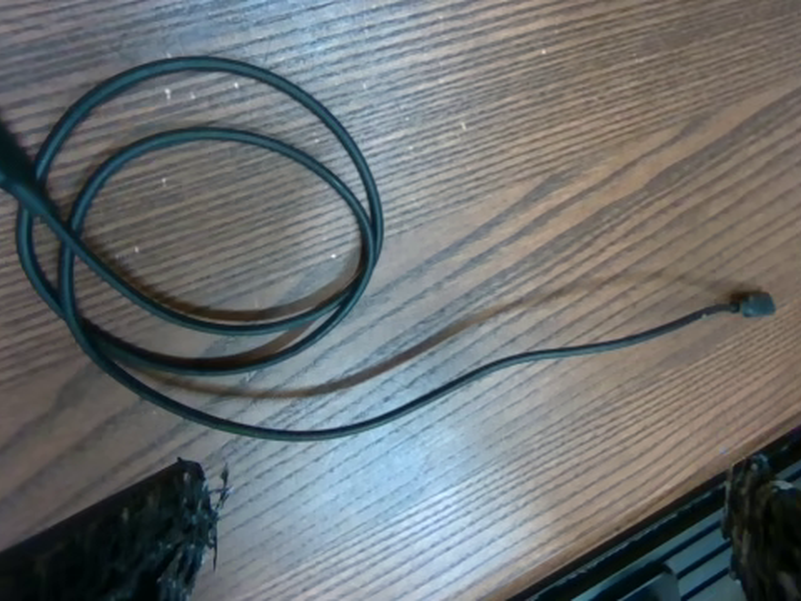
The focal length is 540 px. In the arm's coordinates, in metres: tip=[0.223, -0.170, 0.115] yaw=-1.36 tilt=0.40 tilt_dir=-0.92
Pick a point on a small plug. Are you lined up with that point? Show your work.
Small plug: pixel (755, 306)
Spot straight below the gripper: (358, 301)
Error right in the picture ≈ 0.200 m
Error up in the picture ≈ -0.020 m
Picture right, in the arm's axes = (cos(yaw), sin(yaw)) = (cos(-1.36), sin(-1.36)) = (0.209, -0.978)
Picture up, in the arm's axes = (-sin(yaw), cos(yaw)) = (0.978, 0.209)
Move = error right × picture right + error up × picture up = 0.200 × (0.209, -0.978) + (-0.020) × (0.978, 0.209) = (0.022, -0.200) m
New position = tip + move = (0.223, -0.170) + (0.022, -0.200) = (0.245, -0.370) m
Length of the move = √(0.022² + (-0.200)²) = 0.201 m
Lined up (within 0.02 m)? 0.201 ≥ 0.02, so no
